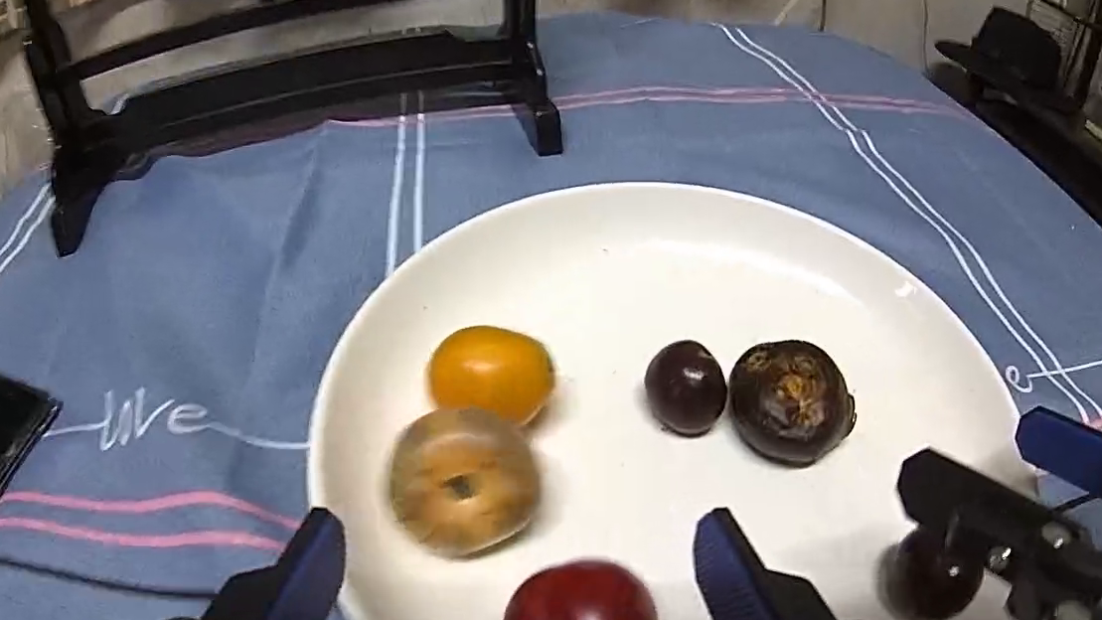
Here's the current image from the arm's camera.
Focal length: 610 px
[INFO] longest side of the orange @ x=492, y=369: 4.0 cm
[INFO] the tan round fruit @ x=464, y=472 span across: 4.3 cm
[INFO] closer one (the tan round fruit @ x=464, y=472, the white oval plate): the tan round fruit
[INFO] the orange @ x=492, y=369 width across: 2.6 cm
[INFO] farther item, the orange @ x=492, y=369 vs the blue cloth @ x=182, y=342: the blue cloth
